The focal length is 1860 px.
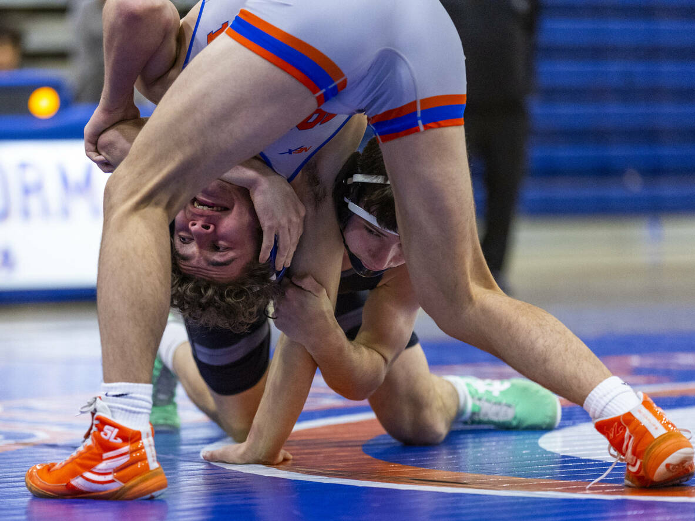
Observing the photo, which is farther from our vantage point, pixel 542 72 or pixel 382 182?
pixel 542 72

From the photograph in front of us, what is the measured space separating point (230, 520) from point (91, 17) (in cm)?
918

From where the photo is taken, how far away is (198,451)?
15.1 feet

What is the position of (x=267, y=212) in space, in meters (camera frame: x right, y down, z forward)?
(-0.17, -0.10, 3.82)

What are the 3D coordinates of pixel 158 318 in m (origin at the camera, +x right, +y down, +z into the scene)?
(-0.32, 0.10, 3.13)

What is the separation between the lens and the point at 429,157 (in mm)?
3564

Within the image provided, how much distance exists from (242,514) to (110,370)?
0.33 metres

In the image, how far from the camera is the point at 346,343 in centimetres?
424

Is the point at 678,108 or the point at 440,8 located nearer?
the point at 440,8

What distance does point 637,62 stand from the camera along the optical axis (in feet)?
65.4

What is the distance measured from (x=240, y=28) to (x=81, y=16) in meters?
9.02

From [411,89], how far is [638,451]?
2.62ft

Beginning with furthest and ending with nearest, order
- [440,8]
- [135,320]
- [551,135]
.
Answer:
[551,135]
[440,8]
[135,320]

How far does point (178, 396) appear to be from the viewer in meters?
6.80

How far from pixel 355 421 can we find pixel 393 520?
2.60 m

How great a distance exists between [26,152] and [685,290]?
14.7ft

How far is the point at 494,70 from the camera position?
1083cm

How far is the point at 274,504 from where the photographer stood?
10.7 feet

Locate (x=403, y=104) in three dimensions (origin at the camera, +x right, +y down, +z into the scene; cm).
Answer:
(11, -30, 353)

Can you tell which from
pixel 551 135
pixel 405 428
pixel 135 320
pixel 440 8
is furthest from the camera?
pixel 551 135

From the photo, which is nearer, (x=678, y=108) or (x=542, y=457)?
(x=542, y=457)

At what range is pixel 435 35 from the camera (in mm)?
3518

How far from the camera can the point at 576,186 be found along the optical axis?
1886 cm
